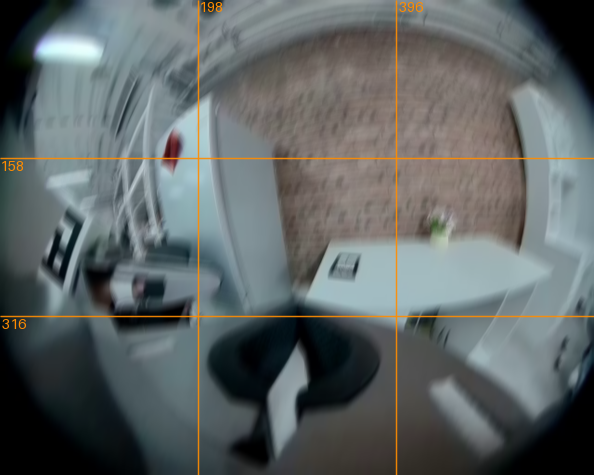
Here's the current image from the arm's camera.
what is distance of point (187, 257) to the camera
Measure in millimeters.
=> 397 mm.
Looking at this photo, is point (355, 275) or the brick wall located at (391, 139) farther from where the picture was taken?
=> The brick wall located at (391, 139).
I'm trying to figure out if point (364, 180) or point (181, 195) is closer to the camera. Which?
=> Point (181, 195).
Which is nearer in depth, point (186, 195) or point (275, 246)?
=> Point (186, 195).
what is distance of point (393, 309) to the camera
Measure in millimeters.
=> 322 mm.
